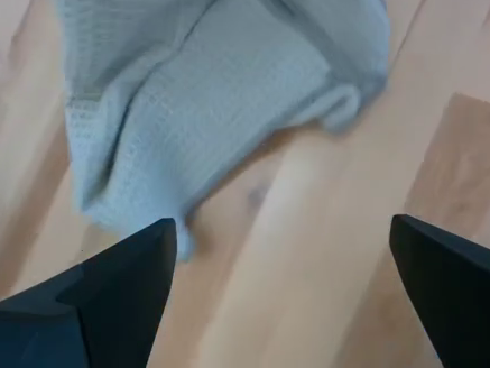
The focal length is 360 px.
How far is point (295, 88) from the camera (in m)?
0.251
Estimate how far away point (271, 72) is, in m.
0.258
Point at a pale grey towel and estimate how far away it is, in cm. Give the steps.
Location: (223, 53)
Opposite edges: (66, 111), (359, 111)
Size in pixels = 359 − 66 = 293 px
Real size ≈ 20.8 cm
Distance from the camera = focal length × real size / size in pixels = 360 × 20.8 / 293 = 25.6 cm
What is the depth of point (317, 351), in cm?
24.1
